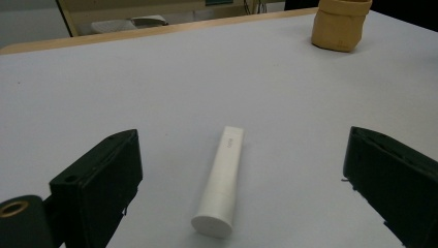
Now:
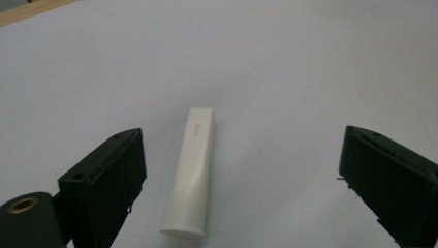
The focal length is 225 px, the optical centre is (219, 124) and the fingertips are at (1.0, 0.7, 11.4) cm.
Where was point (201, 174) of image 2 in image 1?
[233, 176]
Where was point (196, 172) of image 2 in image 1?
[229, 174]
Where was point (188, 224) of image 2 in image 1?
[219, 214]
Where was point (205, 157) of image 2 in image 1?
[236, 164]
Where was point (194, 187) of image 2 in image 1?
[226, 185]
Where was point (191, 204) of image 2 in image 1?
[222, 197]
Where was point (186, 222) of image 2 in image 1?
[217, 212]
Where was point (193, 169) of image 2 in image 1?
[226, 172]
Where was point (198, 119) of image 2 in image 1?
[232, 135]
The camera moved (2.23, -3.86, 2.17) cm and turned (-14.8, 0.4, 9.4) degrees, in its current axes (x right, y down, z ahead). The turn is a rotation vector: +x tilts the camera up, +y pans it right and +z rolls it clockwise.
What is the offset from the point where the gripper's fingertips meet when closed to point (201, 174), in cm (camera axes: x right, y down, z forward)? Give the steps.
In image 1: (233, 176)
Lens distortion: small
Corrected for the turn = (233, 176) rotated by (14.8, -0.4, -9.4) degrees = (235, 114)
Parallax in y = 114 - 174 = -60 px
Pixels from centre = 114 - 124 = -10 px
Depth = (focal length · move down - pixels from centre · move ahead) / parallax = (225 · (-3.86) - (-10) · 2.17) / (-60) = (-868.5 - (-21.7)) / (-60) = -846.8 / (-60) = 14.1 cm
Right of the camera = (x - centre x) · depth / focal length = (201 - 219) · 14.1 / 225 = -1.1 cm
Down from the camera = (y - centre y) · depth / focal length = (174 - 124) · 14.1 / 225 = 3.1 cm
From the fingertips = (right, down, depth) - fingertips = (-1.1, 3.1, 14.1) - (1.0, 0.7, 11.4) = (-2.1, 2.4, 2.7) cm
Between the fingers? no
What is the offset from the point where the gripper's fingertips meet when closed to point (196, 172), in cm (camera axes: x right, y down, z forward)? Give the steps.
In image 1: (229, 174)
Lens distortion: small
Corrected for the turn = (229, 174) rotated by (14.8, -0.4, -9.4) degrees = (230, 113)
Parallax in y = 113 - 172 = -59 px
Pixels from centre = 113 - 124 = -11 px
Depth = (focal length · move down - pixels from centre · move ahead) / parallax = (225 · (-3.86) - (-11) · 2.17) / (-59) = (-868.5 - (-23.87)) / (-59) = -844.63 / (-59) = 14.3 cm
Right of the camera = (x - centre x) · depth / focal length = (196 - 219) · 14.3 / 225 = -1.5 cm
Down from the camera = (y - centre y) · depth / focal length = (172 - 124) · 14.3 / 225 = 3.1 cm
From the fingertips = (right, down, depth) - fingertips = (-1.5, 3.1, 14.3) - (1.0, 0.7, 11.4) = (-2.5, 2.4, 2.9) cm
Between the fingers? no
